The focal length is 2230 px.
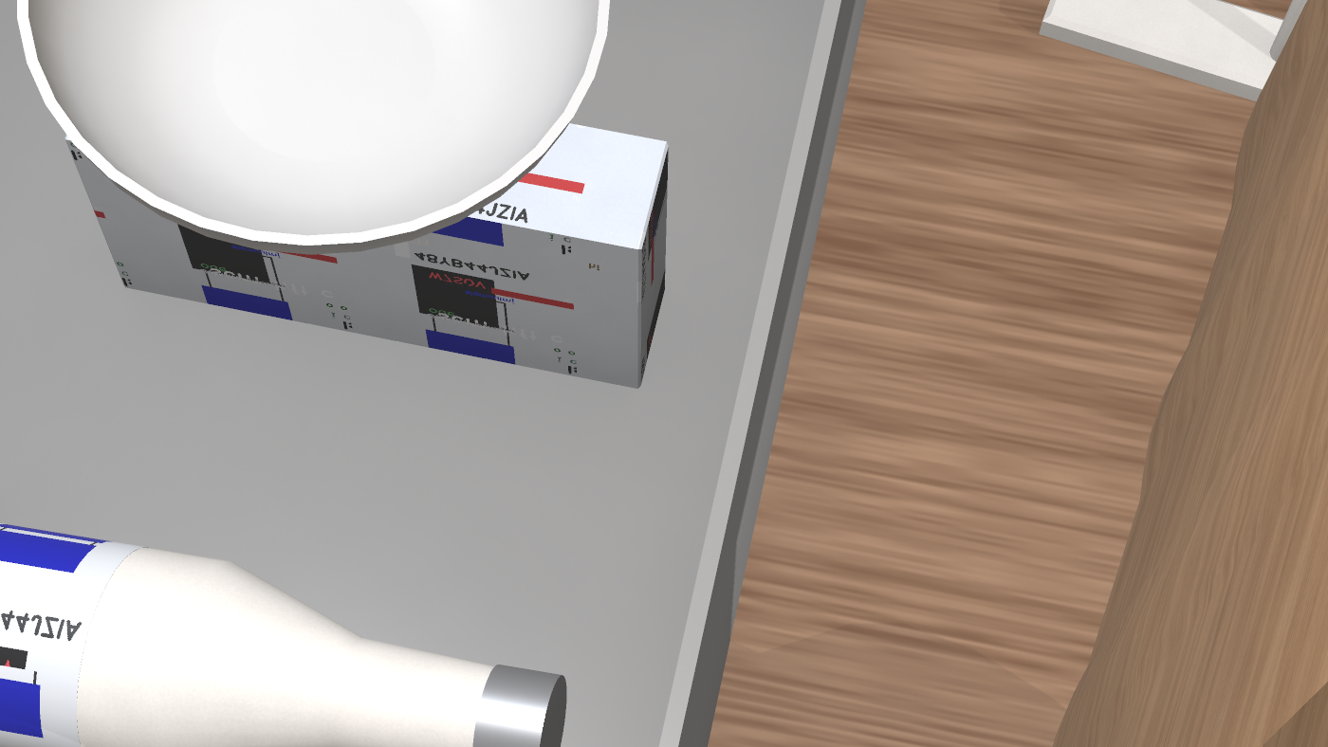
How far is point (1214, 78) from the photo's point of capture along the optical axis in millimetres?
757

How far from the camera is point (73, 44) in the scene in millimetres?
626

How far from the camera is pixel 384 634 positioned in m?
0.68

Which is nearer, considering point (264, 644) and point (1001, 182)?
point (264, 644)

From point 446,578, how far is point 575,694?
5.5 cm

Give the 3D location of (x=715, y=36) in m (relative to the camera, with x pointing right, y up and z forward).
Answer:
(0.018, 0.117, 0.770)

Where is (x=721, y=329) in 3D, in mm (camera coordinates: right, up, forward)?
(19, 14, 723)

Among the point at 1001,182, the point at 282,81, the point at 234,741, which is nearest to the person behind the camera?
the point at 234,741

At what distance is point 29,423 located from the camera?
71.0 centimetres

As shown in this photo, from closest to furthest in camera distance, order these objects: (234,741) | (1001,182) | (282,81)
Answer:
1. (234,741)
2. (282,81)
3. (1001,182)

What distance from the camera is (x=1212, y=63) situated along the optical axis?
755 millimetres

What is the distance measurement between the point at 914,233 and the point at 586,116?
0.12 meters

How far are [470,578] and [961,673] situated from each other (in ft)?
0.50

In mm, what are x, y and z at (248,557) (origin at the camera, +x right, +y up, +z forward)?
(-129, -57, 691)

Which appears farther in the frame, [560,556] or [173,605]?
[560,556]

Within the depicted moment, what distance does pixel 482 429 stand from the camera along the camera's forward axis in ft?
2.33

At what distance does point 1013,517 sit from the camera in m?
0.70

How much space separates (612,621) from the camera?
2.238 feet

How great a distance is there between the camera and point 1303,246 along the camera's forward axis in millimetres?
396

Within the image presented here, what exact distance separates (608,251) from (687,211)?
0.345 ft

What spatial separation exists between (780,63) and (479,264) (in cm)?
15.8

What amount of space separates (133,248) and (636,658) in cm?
20.4

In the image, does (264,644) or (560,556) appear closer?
(264,644)
